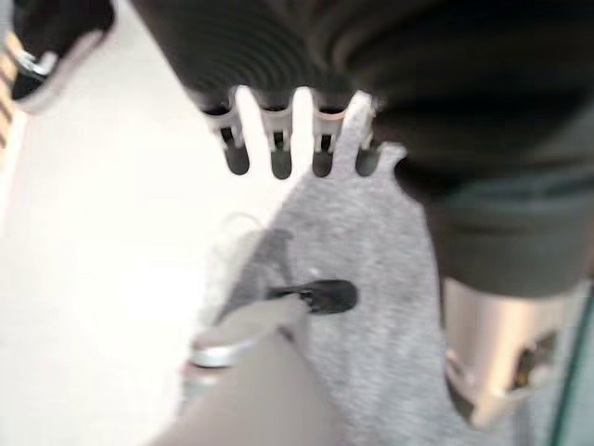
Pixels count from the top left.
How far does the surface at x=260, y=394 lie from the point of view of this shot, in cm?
19.0 centimeters
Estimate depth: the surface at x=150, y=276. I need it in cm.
63.8 centimeters
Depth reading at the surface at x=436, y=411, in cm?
59.2 centimeters
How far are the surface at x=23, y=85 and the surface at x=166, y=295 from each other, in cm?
64.5 centimeters
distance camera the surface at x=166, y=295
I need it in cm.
63.2 centimeters
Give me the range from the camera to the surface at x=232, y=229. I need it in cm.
64.2 centimeters
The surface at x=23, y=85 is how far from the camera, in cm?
71.1 centimeters
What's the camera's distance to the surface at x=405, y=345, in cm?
60.5 centimeters
